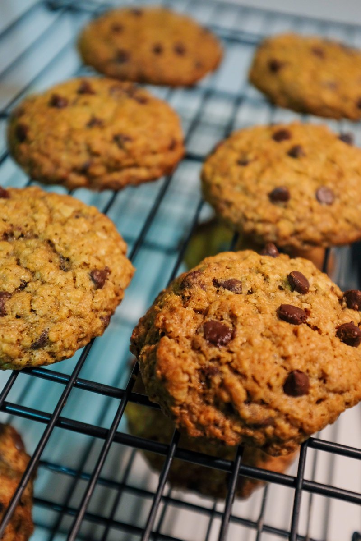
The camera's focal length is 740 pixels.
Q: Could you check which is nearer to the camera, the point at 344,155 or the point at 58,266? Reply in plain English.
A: I'd say the point at 58,266.
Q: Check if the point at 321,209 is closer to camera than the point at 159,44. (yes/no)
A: yes
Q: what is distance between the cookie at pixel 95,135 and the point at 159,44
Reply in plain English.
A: 3.5 inches or so.
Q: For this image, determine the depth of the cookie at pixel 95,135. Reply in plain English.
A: Approximately 12.0 inches.
